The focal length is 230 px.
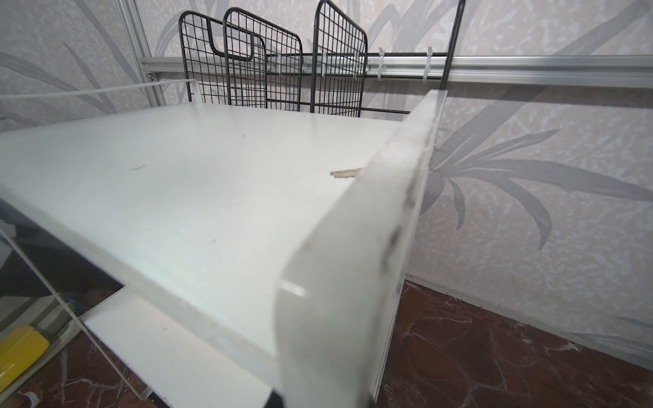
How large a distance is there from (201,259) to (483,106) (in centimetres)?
43.6

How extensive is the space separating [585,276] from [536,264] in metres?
0.063

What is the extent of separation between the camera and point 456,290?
49.9cm

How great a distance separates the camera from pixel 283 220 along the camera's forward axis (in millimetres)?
66

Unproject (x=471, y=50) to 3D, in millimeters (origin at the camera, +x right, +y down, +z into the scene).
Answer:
(220, -209, 332)

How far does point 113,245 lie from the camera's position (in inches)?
2.38

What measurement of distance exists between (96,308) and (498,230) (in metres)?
0.595

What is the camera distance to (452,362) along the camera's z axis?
1.211 feet

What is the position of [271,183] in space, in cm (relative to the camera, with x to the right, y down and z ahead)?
(-1.8, -0.8, 8.7)

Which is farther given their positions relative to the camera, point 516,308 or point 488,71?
point 516,308

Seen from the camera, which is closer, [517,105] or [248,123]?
[248,123]

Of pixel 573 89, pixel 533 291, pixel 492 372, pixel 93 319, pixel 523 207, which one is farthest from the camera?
pixel 533 291

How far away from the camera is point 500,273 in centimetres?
44.4

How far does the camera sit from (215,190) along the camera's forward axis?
0.274 feet

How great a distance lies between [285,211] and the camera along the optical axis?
69 millimetres

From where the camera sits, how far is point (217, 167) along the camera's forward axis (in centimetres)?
10.3

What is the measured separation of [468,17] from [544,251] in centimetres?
37.5

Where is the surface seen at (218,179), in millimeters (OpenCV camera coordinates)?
(-40, -10, 91)

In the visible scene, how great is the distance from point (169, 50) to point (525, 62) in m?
0.751

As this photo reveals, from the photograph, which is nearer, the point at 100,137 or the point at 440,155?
the point at 100,137

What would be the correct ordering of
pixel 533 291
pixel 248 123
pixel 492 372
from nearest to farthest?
pixel 248 123
pixel 492 372
pixel 533 291

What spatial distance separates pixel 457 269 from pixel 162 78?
34.93 inches

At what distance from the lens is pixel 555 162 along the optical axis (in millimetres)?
340
